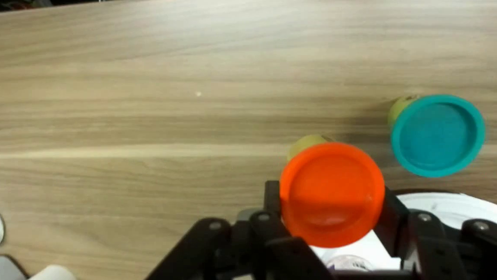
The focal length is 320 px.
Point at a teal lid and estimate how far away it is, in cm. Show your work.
Location: (438, 136)
Endpoints: (434, 94), (440, 177)
Size in the image = √((440 - 434)² + (177 - 94)²) = 83 px
Physical size ≈ 5.1 cm
Distance = focal length · physical size / size in the image = 320 · 5.1 / 83 = 19.7 cm
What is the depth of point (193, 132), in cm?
27.2
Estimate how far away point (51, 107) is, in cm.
28.6
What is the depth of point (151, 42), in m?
0.250
